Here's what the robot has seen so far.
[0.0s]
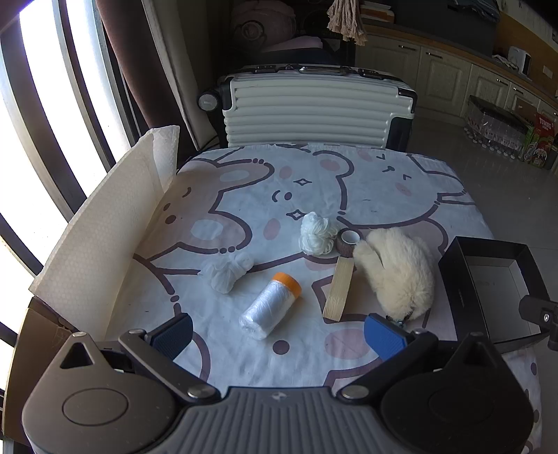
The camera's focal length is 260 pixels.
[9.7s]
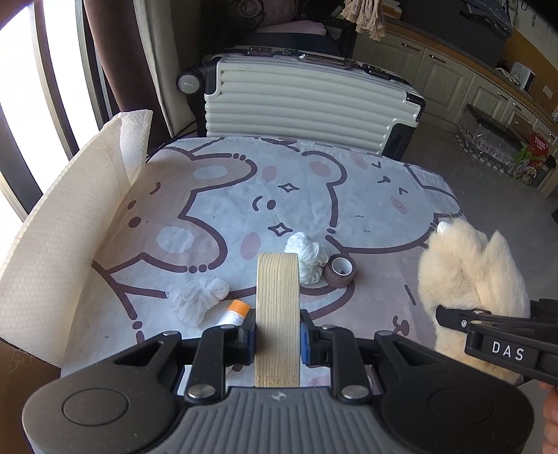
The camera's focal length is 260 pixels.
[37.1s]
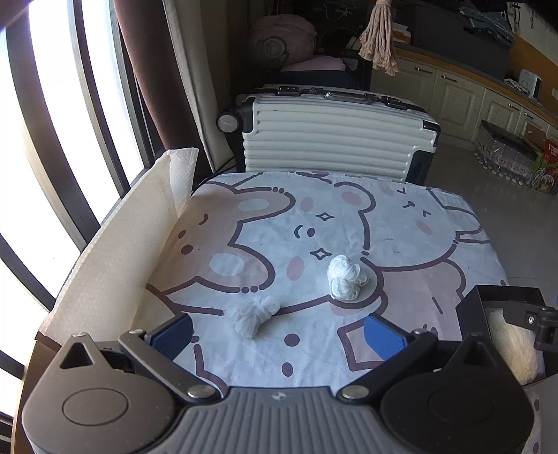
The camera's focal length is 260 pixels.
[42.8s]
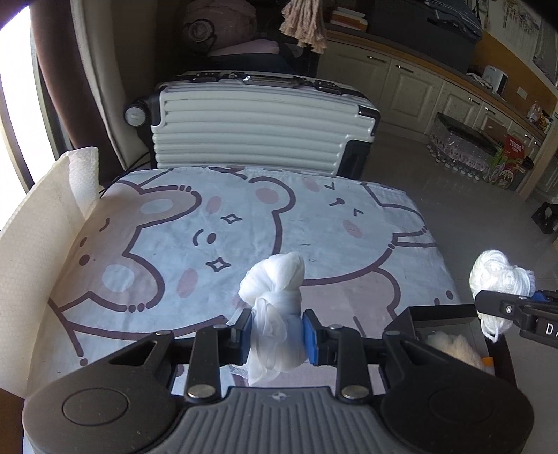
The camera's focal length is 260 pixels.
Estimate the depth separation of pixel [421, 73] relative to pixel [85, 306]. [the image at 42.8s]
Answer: 69 cm
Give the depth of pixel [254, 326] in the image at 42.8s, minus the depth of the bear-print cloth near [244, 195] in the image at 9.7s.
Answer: -30 cm
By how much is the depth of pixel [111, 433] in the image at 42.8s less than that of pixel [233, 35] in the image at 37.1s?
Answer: 56 cm
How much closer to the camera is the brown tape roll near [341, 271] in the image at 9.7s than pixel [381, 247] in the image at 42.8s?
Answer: 8 cm
